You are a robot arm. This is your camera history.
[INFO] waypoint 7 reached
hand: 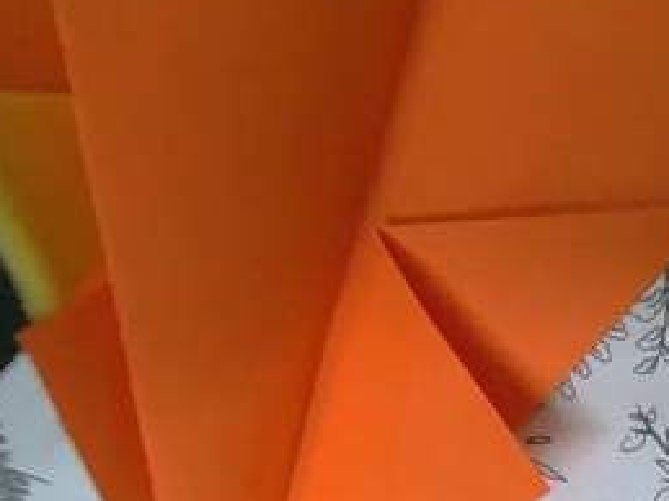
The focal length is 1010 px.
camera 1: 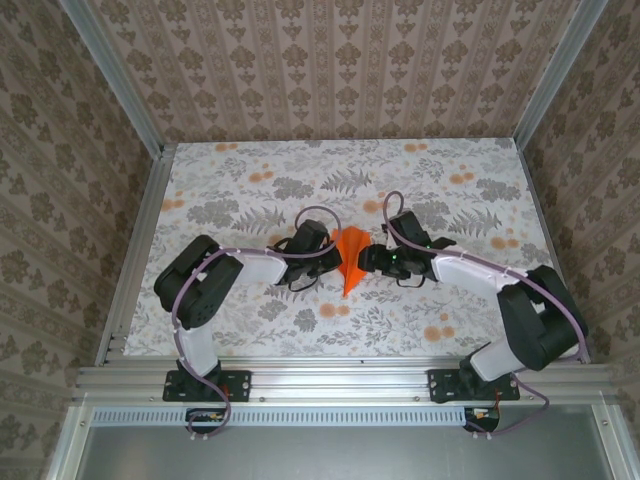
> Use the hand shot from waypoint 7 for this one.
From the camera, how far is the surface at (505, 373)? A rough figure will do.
14 centimeters
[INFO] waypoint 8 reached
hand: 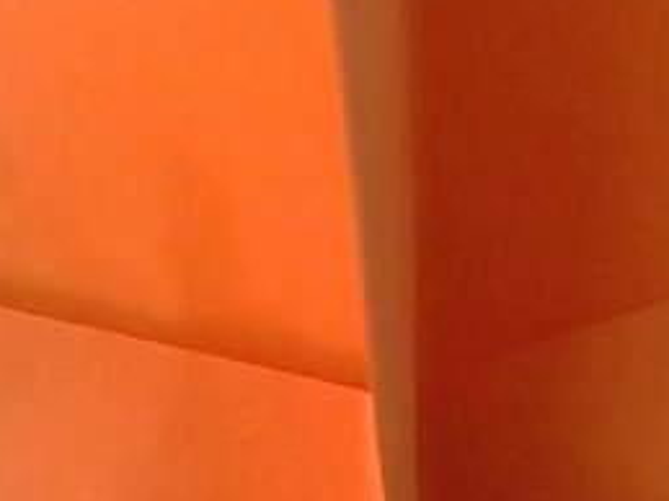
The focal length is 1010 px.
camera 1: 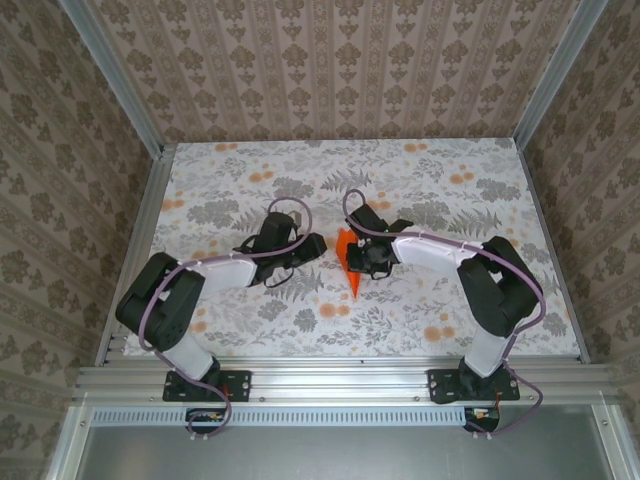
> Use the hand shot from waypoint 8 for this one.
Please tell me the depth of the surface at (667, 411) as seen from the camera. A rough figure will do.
8 centimeters
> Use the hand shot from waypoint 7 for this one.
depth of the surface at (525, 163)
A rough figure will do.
13 centimeters
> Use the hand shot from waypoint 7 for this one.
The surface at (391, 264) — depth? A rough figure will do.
14 centimeters
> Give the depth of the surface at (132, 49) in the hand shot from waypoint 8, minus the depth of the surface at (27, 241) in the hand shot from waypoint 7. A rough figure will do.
-6 centimeters
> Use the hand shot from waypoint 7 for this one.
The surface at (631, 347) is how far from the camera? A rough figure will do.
13 centimeters
